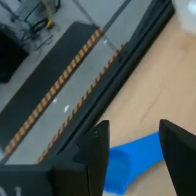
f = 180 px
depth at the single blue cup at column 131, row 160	218 mm.
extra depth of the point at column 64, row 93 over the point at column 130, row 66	1344 mm.
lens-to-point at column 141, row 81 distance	285 mm.
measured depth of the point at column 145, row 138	219 mm.
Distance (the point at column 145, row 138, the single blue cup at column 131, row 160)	34 mm.
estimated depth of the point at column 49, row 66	1920 mm.
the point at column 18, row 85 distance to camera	2046 mm.
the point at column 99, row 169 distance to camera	78 mm.
